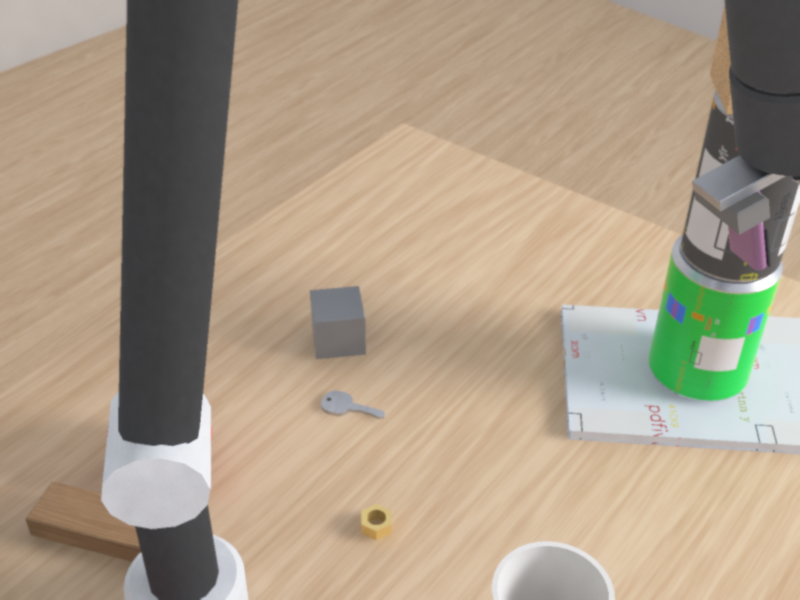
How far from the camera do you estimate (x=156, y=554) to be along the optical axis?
578mm

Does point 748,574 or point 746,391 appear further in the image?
point 746,391

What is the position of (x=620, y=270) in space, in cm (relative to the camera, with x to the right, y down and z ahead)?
(18.7, -2.5, 90.4)

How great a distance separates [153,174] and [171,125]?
0.082 feet

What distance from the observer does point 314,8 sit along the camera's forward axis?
3380mm

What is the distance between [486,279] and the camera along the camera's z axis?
0.893 meters

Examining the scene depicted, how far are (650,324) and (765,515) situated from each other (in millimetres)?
186

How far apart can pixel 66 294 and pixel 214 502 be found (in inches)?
66.50

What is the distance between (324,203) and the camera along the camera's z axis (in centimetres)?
97.6

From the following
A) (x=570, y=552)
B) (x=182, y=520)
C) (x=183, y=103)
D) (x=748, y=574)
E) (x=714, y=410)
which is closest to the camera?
(x=183, y=103)

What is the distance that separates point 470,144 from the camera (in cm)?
276.3

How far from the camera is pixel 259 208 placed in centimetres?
253.4

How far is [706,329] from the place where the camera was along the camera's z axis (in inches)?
28.55

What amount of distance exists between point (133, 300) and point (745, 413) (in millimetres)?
476

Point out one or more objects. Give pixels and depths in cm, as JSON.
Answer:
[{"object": "cube", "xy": [338, 322], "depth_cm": 79.4}, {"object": "can", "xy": [708, 330], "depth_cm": 72.5}]

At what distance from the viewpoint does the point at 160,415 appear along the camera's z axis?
509mm

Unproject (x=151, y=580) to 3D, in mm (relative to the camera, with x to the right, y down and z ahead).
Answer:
(-141, 159, 601)

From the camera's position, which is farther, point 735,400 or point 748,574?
point 735,400
